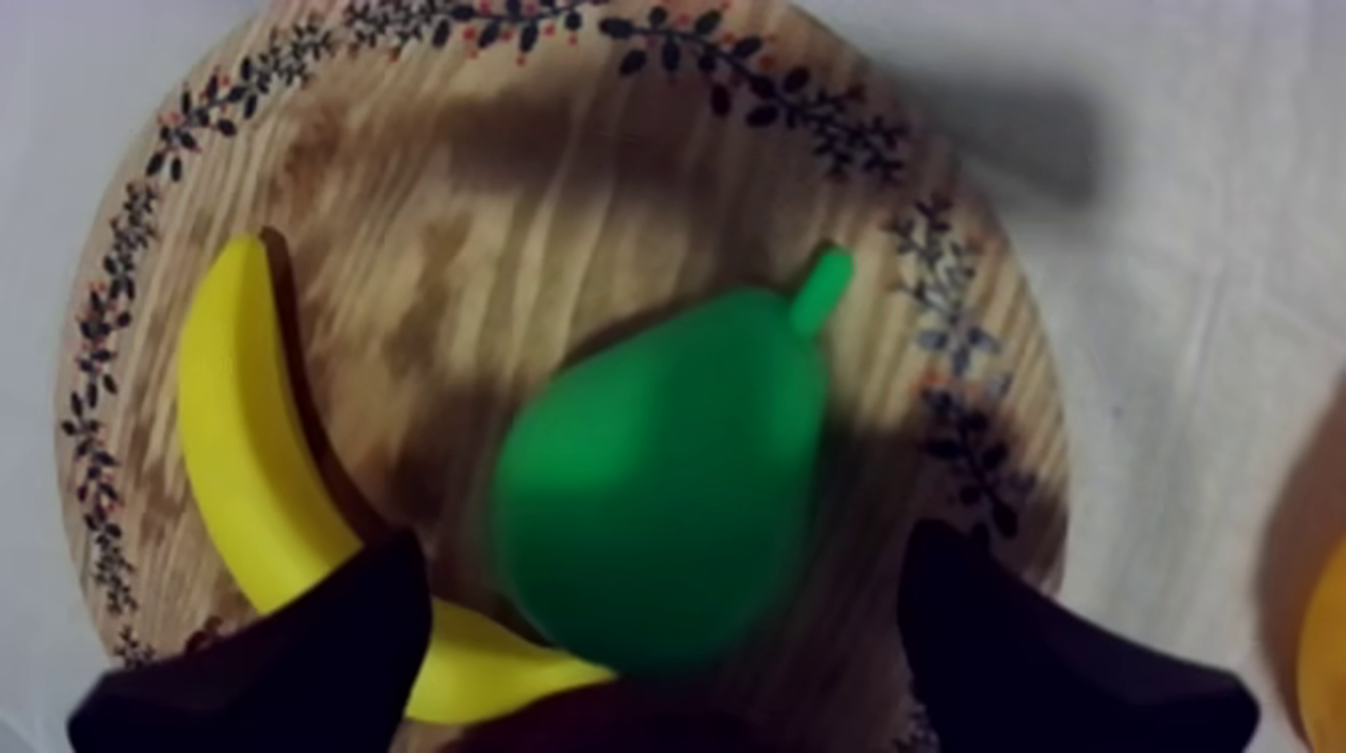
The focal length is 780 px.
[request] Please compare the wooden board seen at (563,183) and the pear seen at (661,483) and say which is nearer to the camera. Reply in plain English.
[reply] Checking the wooden board seen at (563,183) against the pear seen at (661,483), the one with less depth is the pear.
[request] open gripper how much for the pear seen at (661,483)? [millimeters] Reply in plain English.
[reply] The real-world width of the pear seen at (661,483) is close to 58 mm.
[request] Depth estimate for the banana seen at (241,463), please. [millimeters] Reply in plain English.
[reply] Judging by eye, the banana seen at (241,463) is 163 mm from the camera.
